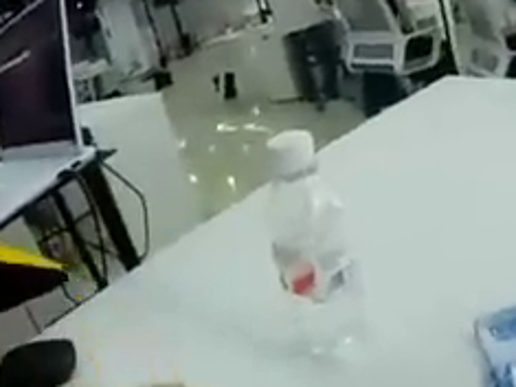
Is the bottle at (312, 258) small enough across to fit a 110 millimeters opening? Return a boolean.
true
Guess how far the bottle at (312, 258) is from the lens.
317 millimeters
